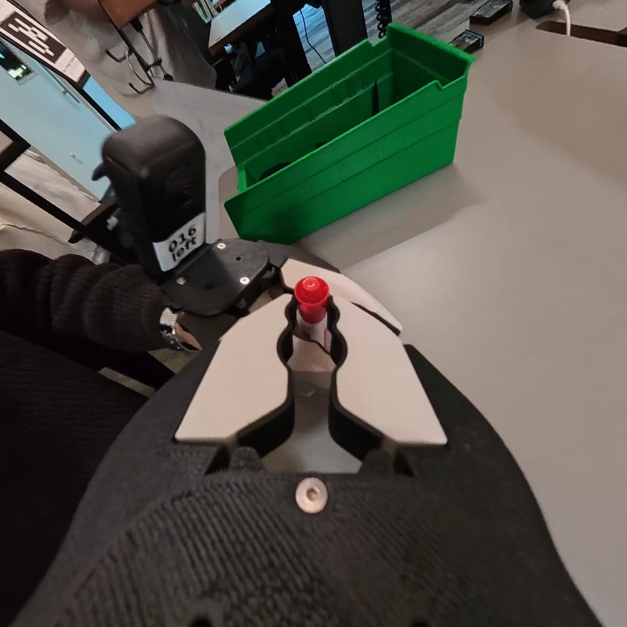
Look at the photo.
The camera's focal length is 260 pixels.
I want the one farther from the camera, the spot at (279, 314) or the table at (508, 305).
The table at (508, 305)
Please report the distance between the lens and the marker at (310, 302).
Roughly 13.4 centimetres
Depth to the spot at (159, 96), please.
Roughly 52.5 centimetres
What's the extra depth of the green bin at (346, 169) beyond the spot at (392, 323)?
Roughly 13.6 centimetres
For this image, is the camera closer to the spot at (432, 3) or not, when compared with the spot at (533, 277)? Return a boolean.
False
